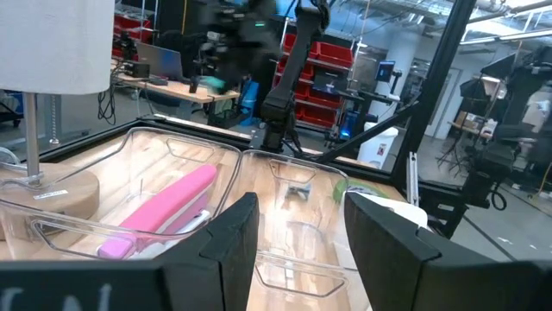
How far ahead of the fingertips is the slim pink stapler at column 171, row 208, measured along the gripper's pointing direction? Tell me briefly. Answer: Still 18.1 cm.
Looking at the image, does the slim pink stapler at column 171, row 208 sit to the right of the end effector? Yes or no? Answer: no
how much up/down does the arm need to go, in the tool frame, to face the slim pink stapler at column 171, row 208 straight on
Tell me briefly. Answer: Target offset 10.6 cm down.
